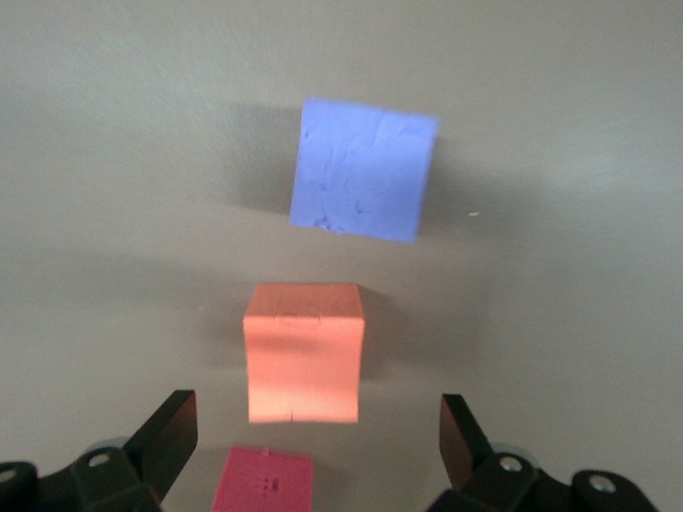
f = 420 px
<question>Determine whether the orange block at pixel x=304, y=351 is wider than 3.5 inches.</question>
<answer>nope</answer>
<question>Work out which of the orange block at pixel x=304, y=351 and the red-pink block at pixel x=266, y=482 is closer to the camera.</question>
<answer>orange block</answer>
